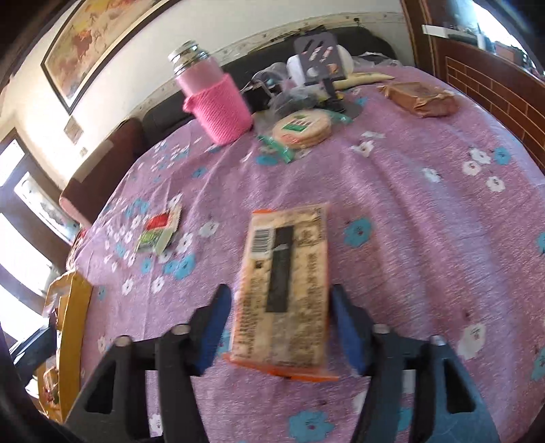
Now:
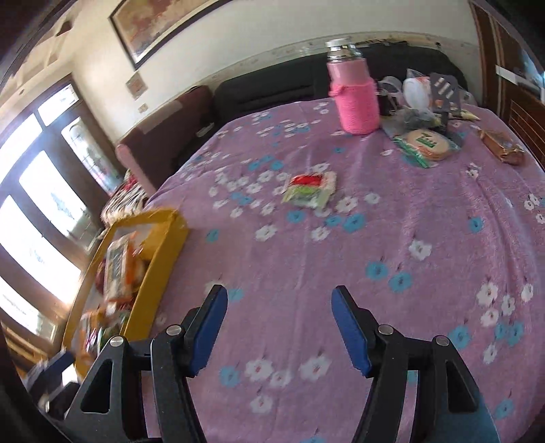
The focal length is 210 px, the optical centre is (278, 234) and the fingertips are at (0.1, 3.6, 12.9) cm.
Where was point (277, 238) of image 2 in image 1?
[132, 293]
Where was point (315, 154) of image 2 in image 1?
[173, 185]
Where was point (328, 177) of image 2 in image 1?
[174, 212]
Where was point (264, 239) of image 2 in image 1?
[125, 294]
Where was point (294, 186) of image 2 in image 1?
[143, 233]
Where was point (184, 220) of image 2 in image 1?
[87, 280]
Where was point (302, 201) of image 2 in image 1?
[148, 248]
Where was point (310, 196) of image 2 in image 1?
[150, 242]
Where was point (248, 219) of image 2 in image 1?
[119, 273]
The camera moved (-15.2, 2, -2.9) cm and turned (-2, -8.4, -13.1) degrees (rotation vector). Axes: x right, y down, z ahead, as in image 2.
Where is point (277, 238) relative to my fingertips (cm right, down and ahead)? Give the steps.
In image 1: (132, 293)
Lens distortion: too large to triangulate
Estimated depth: about 25.4 cm
Right of the camera = (x - centre x) * depth / focal length = (277 - 278) * 25.4 / 210 = -0.1 cm
Down from the camera = (y - centre y) * depth / focal length = (238 - 234) * 25.4 / 210 = 0.5 cm
Offset = (right, down, depth) - fingertips = (-0.1, 0.5, 25.4) - (0.1, 3.6, 12.9) = (-0.2, -3.1, 12.5) cm
Between the fingers? no
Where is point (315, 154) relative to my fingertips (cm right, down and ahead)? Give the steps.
In image 1: (173, 185)
Lens distortion: too large to triangulate
Estimated depth: about 32.5 cm
Right of the camera: about 6.2 cm
Down from the camera: about -13.2 cm
Offset = (right, down, depth) - fingertips = (6.2, -13.2, 32.5) - (0.1, 3.6, 12.9) = (6.1, -16.8, 19.6) cm
Between the fingers? no
